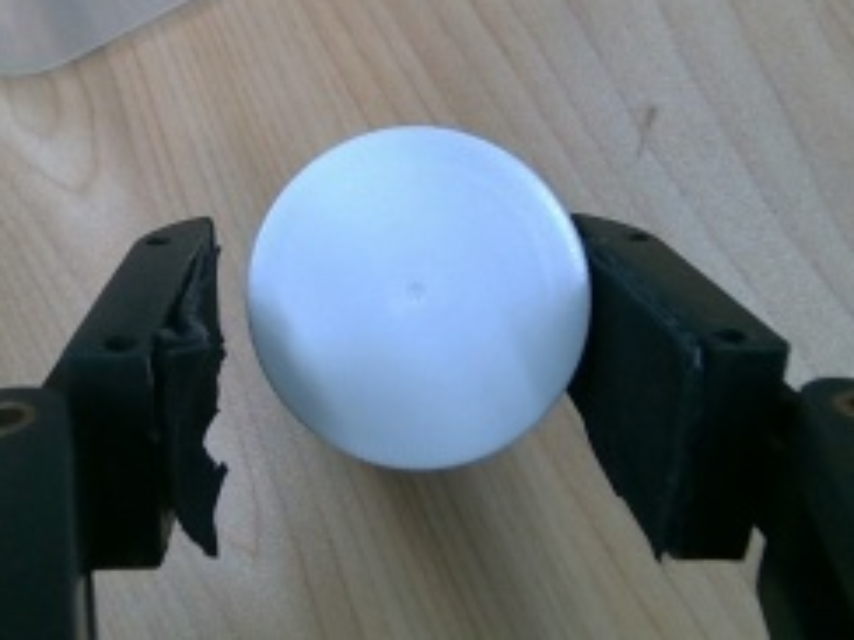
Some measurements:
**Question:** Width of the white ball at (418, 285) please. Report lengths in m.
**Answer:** 0.037 m

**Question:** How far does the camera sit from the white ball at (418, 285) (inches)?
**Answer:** 3.2 in

